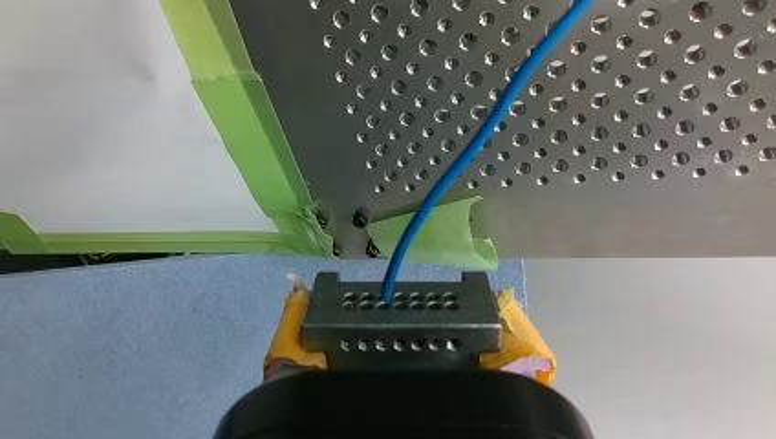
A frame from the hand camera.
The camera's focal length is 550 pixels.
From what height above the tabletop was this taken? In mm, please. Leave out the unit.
264

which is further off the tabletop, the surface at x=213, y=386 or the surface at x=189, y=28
surface at x=213, y=386

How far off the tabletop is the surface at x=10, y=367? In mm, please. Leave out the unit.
55

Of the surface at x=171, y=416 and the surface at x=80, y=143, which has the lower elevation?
surface at x=80, y=143

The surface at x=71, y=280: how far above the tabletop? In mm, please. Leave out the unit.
15

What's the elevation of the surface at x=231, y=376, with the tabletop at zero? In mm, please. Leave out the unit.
36

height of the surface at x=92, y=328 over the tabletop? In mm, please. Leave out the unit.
30

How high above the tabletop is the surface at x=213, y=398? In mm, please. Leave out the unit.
45

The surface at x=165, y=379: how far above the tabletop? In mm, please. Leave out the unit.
42

